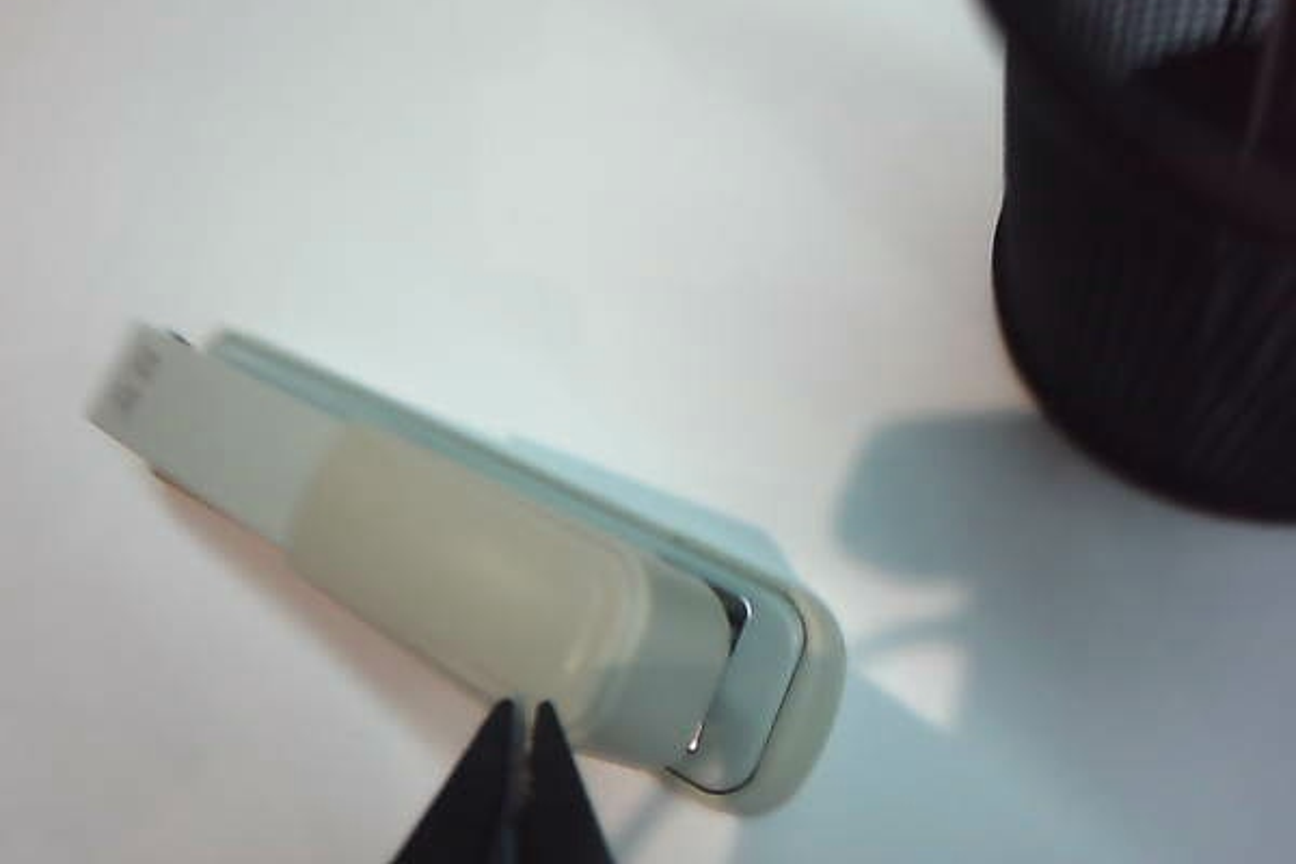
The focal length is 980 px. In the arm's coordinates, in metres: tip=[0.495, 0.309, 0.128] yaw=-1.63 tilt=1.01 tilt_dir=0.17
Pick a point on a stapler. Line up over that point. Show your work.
Stapler: at (683, 664)
Going straight down, the gripper lands at: (616, 738)
Offset right in the image ≈ 0.008 m
Offset up in the image ≈ 0.008 m
Image right, in the arm's axes = (cos(yaw), sin(yaw)) = (cos(-1.63), sin(-1.63)) = (-0.059, -0.998)
Image up, in the arm's axes = (-sin(yaw), cos(yaw)) = (0.998, -0.059)
Move = offset right · image right + offset up · image up = 0.008 · (-0.059, -0.998) + 0.008 · (0.998, -0.059) = (0.008, -0.008) m
Goal = tip + move = (0.495, 0.309) + (0.008, -0.008) = (0.503, 0.301) m
Length of the move = √(0.008² + (-0.008)²) = 0.011 m
Already lined up (within 0.02 m)? 0.011 < 0.02, so yes
